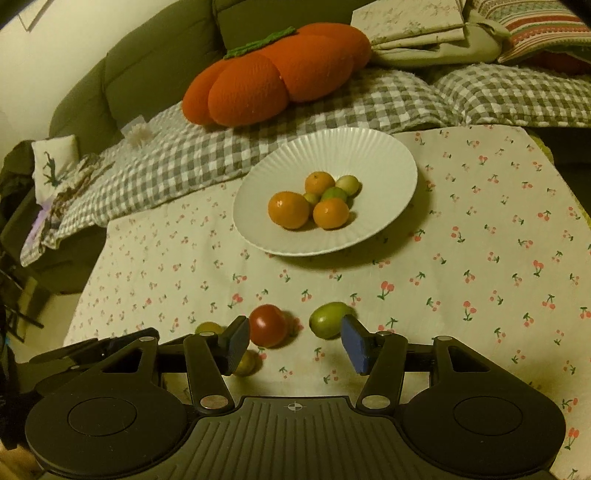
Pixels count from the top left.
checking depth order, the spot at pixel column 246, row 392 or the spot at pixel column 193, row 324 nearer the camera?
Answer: The spot at pixel column 246, row 392.
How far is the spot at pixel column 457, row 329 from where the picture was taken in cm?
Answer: 18.9 cm.
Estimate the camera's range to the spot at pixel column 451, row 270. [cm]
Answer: 22.1 cm.
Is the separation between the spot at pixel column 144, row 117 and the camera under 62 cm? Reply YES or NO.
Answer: NO.
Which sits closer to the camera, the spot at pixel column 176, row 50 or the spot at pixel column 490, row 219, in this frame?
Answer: The spot at pixel column 490, row 219.
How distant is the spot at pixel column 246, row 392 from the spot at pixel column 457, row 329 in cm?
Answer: 18.7 cm.
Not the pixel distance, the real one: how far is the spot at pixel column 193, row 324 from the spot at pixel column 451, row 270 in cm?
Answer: 27.0 cm.
